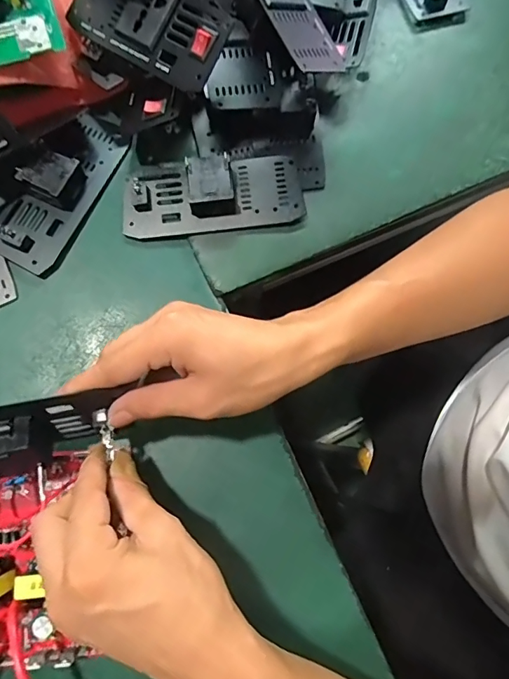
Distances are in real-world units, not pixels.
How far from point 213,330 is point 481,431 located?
0.253m

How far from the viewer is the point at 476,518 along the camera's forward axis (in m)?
0.364

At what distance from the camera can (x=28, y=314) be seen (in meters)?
0.342

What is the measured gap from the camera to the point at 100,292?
0.353 meters

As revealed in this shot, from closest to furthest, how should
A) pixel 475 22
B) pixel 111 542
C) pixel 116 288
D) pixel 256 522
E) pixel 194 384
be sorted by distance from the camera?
pixel 111 542
pixel 194 384
pixel 256 522
pixel 116 288
pixel 475 22

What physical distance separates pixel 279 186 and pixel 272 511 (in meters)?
0.248

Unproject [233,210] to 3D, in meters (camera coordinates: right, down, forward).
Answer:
(-0.017, -0.102, 0.356)

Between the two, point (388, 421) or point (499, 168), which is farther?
point (388, 421)

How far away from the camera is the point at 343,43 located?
1.205ft

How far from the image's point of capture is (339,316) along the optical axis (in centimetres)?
27.6

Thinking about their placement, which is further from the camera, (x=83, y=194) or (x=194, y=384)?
(x=83, y=194)

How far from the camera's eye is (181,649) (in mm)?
215

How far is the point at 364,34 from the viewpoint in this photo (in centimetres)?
36.8

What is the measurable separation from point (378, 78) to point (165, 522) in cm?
38.9

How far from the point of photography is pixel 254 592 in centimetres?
30.6

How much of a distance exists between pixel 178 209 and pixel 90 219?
7.1 cm

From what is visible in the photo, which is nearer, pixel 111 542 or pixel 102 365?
pixel 111 542

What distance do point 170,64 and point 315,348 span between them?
22.8 centimetres

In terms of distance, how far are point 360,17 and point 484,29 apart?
0.129m

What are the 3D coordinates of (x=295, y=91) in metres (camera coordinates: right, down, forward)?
(0.032, -0.196, 0.358)

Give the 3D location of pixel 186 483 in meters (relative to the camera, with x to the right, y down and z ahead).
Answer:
(-0.048, 0.103, 0.323)

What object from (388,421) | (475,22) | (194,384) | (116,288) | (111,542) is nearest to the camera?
(111,542)

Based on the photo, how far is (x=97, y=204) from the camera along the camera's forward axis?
363mm
